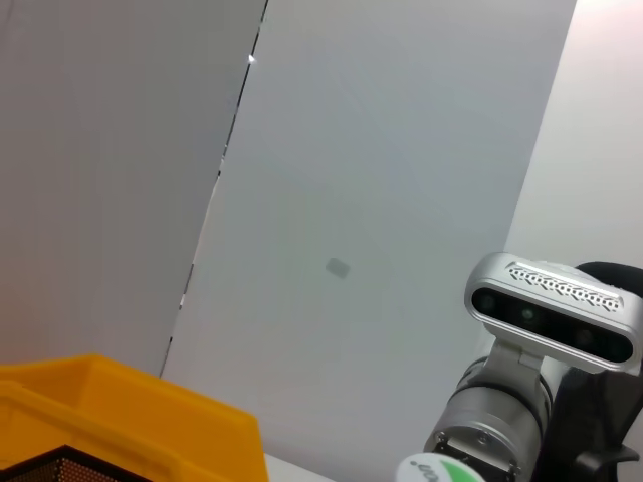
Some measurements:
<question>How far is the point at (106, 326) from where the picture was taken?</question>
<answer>Around 69.4 cm</answer>
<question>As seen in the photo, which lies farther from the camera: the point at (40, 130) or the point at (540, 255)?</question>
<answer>The point at (540, 255)</answer>
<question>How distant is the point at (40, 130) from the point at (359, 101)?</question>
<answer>Around 42.6 cm</answer>
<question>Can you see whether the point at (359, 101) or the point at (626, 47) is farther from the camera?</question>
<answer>The point at (626, 47)</answer>
